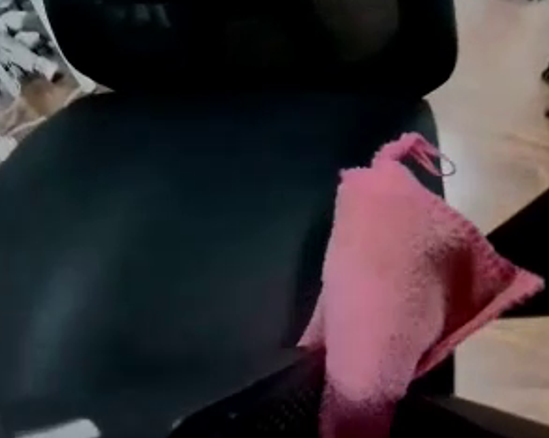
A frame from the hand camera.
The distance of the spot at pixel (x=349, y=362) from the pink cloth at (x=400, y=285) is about 3.0 cm.
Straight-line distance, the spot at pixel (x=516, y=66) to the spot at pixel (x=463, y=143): 75.6 cm.
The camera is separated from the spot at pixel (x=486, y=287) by 7.7 cm.
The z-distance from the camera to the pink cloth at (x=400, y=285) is 8.4 cm.
